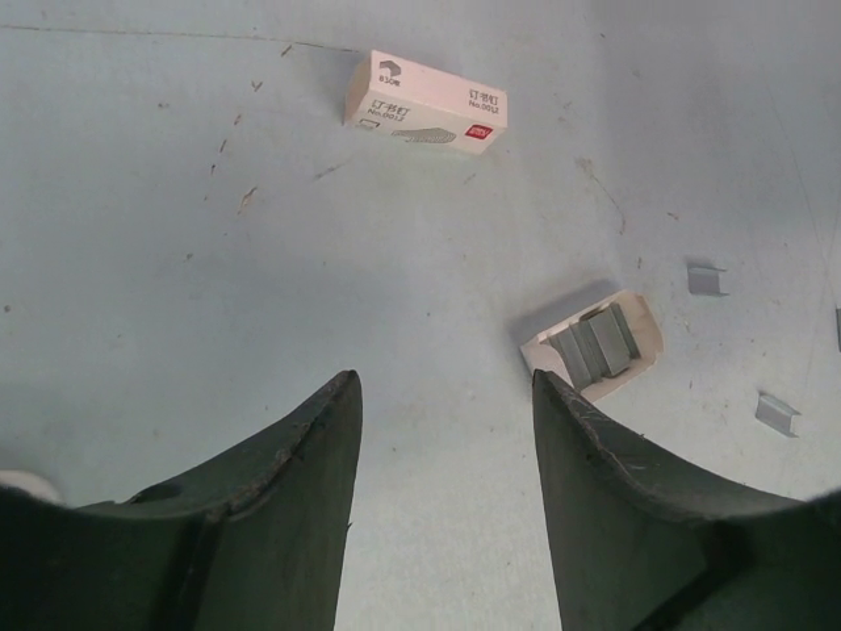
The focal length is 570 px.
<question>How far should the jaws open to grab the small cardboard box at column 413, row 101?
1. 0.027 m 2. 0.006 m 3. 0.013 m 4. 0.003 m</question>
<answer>1</answer>
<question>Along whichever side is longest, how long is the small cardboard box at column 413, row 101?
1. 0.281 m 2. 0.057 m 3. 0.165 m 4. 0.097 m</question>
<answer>2</answer>
